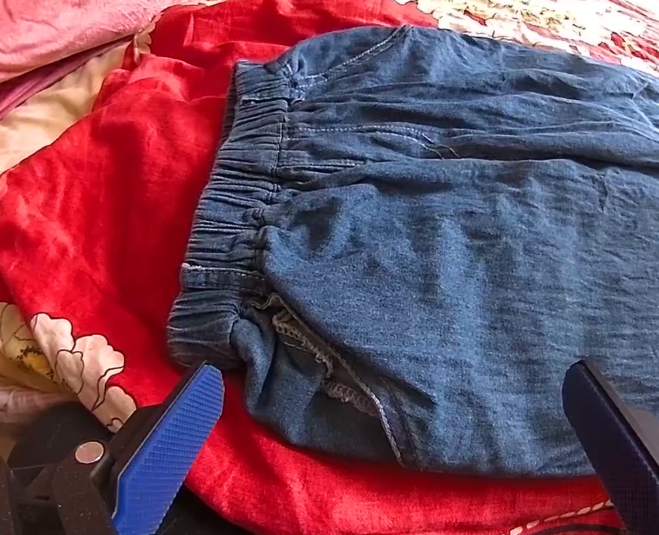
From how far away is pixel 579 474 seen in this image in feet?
0.470

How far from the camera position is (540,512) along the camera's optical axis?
0.480 feet

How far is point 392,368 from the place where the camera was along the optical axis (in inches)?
5.86

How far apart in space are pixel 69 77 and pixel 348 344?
1.530 ft

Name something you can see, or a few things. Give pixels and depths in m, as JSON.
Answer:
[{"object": "denim pants", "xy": [493, 240], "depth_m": 0.188}]

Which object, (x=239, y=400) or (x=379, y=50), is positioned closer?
(x=239, y=400)

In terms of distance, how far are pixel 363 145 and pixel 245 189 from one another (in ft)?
0.223

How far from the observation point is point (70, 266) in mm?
207

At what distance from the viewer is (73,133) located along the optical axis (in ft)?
0.847

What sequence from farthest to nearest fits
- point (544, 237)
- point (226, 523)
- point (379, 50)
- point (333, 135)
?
1. point (379, 50)
2. point (333, 135)
3. point (544, 237)
4. point (226, 523)

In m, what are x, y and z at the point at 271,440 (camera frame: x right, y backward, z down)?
(-0.024, -0.153, 0.067)

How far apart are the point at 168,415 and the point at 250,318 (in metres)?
0.083

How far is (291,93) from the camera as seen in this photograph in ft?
0.836

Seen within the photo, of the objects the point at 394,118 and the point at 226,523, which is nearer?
the point at 226,523

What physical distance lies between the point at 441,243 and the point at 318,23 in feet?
0.859

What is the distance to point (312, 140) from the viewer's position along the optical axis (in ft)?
0.698

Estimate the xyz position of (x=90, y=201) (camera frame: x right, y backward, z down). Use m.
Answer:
(-0.154, -0.235, -0.040)

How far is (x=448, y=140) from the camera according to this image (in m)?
0.228
